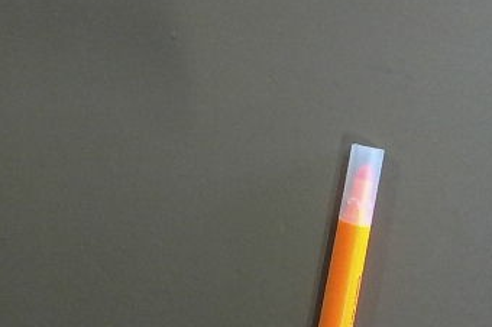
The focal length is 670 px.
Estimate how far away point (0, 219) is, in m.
0.30
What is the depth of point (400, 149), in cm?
32.2
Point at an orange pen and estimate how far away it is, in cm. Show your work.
Location: (353, 227)
Endpoints: (327, 275), (361, 281)
Span in pixels = sqrt((361 - 327)**2 + (281 - 275)**2) = 35 px
Real span ~ 1.6 cm
Depth = focal length * real span / span in pixels = 670 * 1.6 / 35 = 30.6 cm
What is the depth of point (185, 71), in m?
0.31
